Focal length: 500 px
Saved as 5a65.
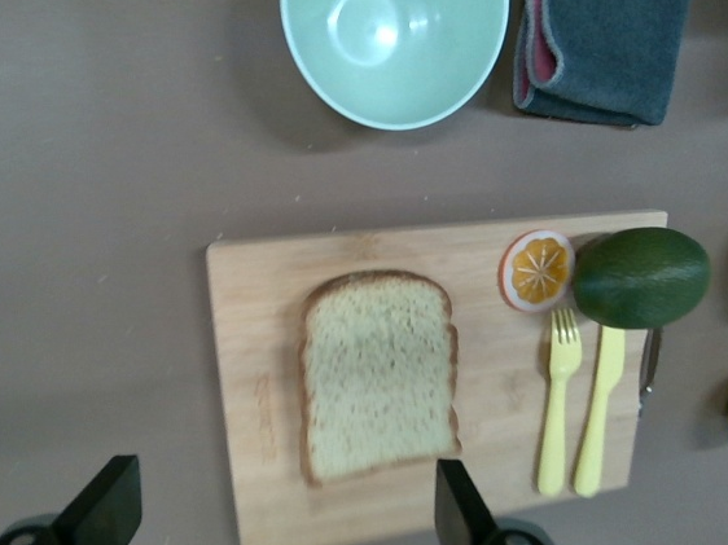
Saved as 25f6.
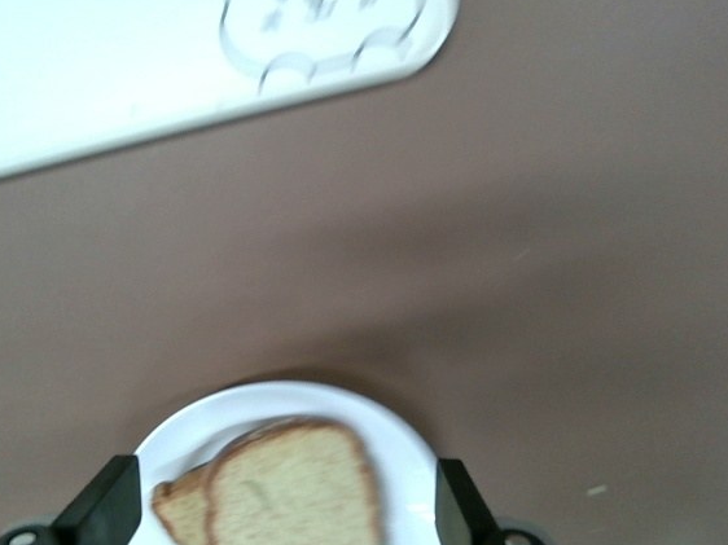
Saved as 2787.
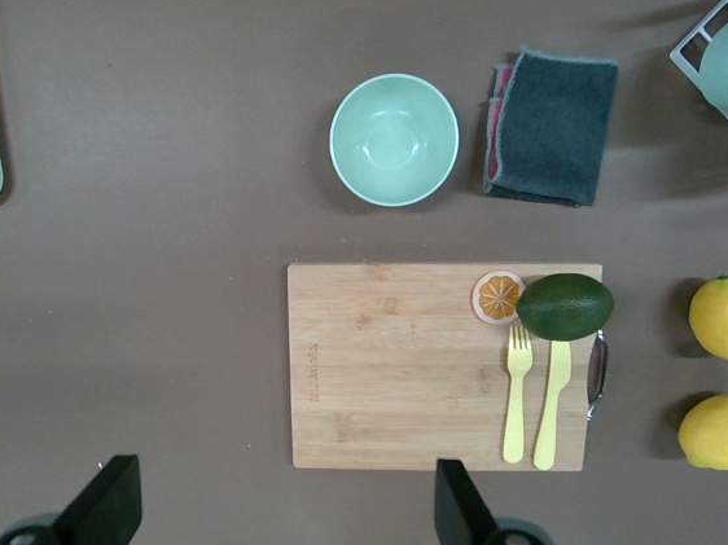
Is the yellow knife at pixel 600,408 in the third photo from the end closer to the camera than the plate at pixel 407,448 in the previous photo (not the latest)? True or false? false
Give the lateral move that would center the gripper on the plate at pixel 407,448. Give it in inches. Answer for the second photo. right 2.6 in
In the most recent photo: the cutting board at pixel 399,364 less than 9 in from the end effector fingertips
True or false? false
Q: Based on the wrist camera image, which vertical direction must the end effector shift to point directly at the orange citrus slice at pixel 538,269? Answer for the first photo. up
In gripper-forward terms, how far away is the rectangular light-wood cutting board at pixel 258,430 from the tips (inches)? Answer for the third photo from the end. ~6.8 in
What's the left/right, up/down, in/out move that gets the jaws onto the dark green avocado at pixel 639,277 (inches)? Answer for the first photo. right 8.1 in, up 1.9 in, forward 5.8 in
